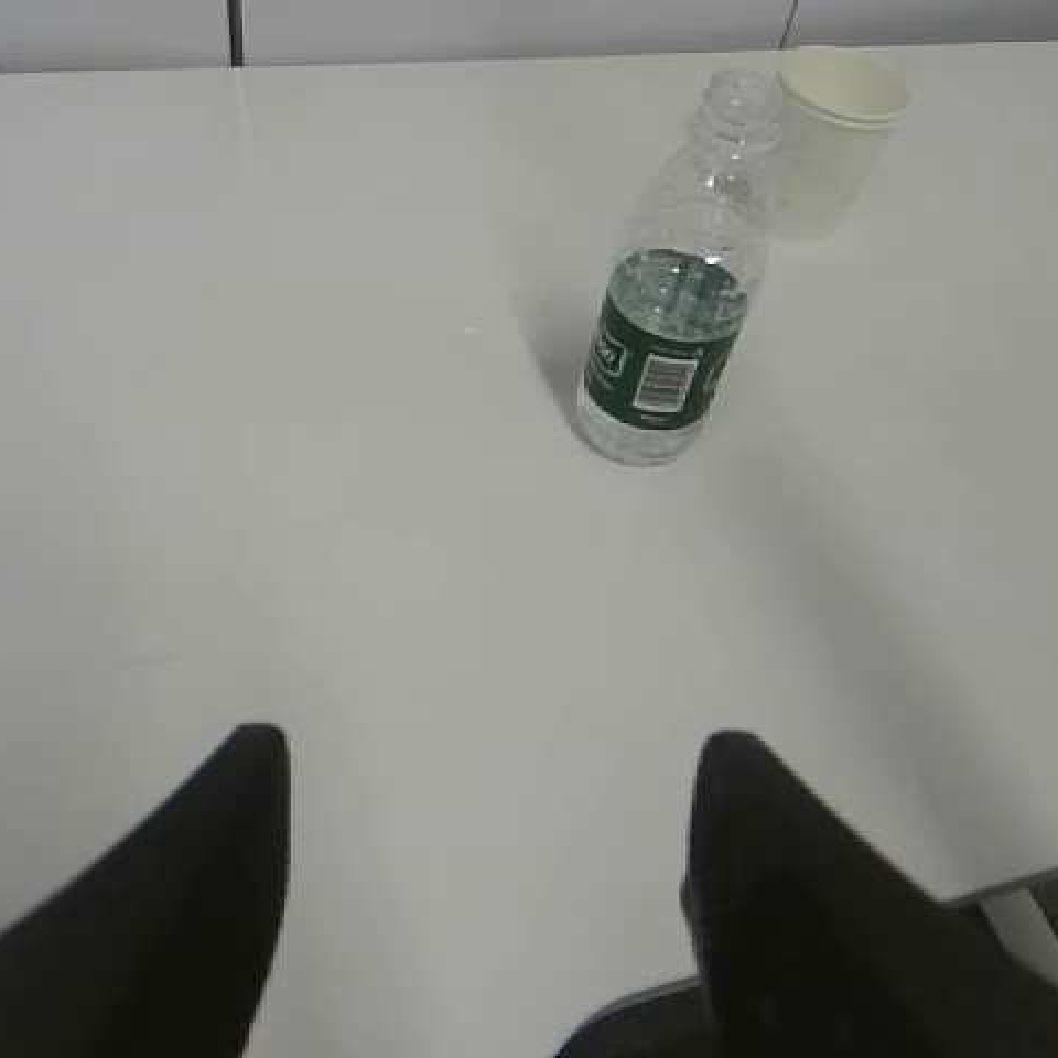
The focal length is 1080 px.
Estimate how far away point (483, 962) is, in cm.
32.3
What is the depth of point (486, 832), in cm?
35.1
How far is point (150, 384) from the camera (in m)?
0.48
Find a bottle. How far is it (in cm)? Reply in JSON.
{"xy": [686, 276], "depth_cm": 38.5}
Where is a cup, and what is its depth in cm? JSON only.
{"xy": [843, 109], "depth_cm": 56.5}
